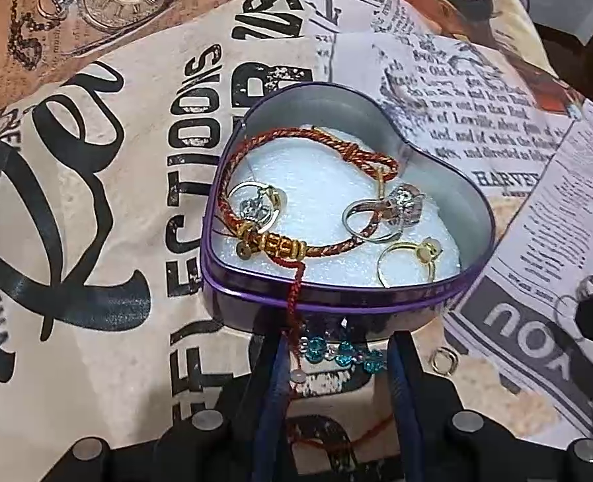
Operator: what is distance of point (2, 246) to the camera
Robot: ~5.6 inches.
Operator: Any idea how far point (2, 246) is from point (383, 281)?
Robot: ~6.1 inches.
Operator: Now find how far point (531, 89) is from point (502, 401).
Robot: ~8.5 inches.
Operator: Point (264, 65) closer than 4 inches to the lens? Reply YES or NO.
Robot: NO.
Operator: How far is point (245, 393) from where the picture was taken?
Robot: ~3.5 inches.
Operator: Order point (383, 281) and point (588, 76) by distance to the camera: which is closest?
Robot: Point (383, 281).
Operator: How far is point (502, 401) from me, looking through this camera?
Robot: ~4.9 inches.
